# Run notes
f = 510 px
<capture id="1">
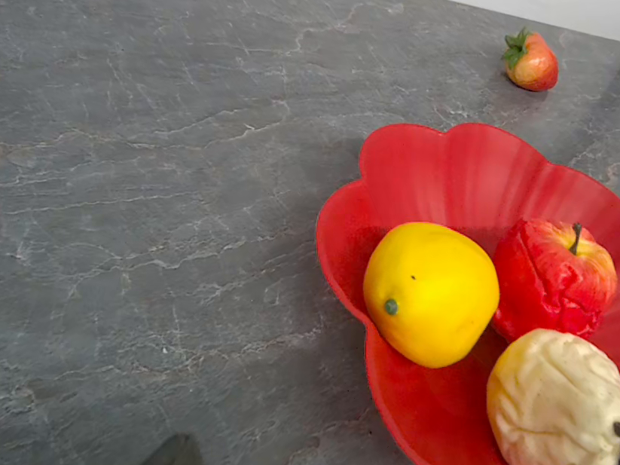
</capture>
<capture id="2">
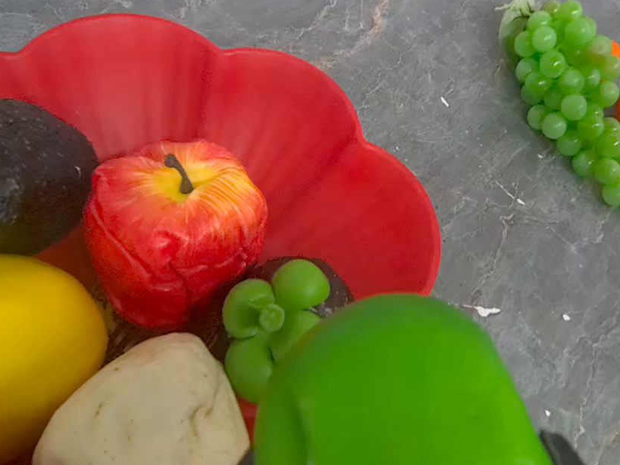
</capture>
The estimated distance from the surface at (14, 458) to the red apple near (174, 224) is 83 millimeters.
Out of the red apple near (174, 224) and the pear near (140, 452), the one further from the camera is the red apple.
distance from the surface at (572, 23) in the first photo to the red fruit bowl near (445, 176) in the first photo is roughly 571 millimeters
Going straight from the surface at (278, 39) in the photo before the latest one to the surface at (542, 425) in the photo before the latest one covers 353 millimeters.
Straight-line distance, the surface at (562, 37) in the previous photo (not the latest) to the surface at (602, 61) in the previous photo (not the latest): 66 millimeters.
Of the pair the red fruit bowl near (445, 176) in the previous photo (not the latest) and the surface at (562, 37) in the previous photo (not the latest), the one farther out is the surface at (562, 37) in the previous photo (not the latest).
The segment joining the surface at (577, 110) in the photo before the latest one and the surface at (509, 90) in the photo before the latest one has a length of 92 millimeters.
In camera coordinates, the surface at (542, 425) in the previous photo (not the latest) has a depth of 211 millimeters.
